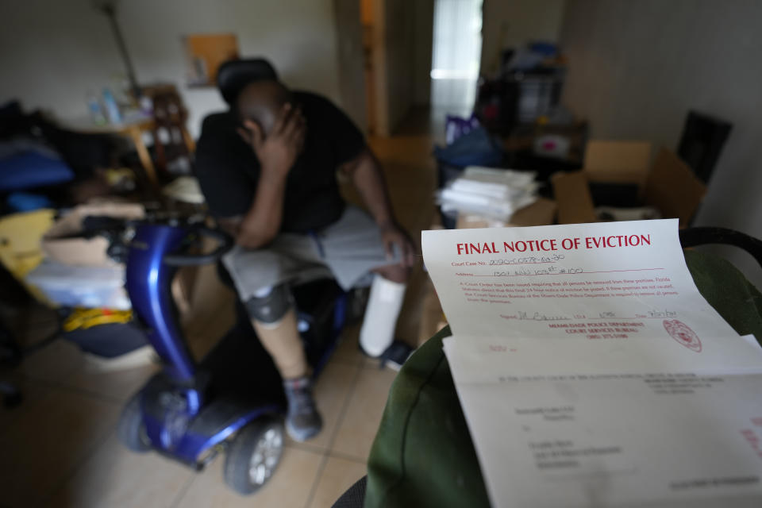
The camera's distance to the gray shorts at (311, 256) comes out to 1.53 metres.
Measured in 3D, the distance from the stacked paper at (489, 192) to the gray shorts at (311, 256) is 0.65 metres.
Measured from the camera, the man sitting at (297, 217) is 1.52 metres away.
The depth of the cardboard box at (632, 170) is 1.55 metres.
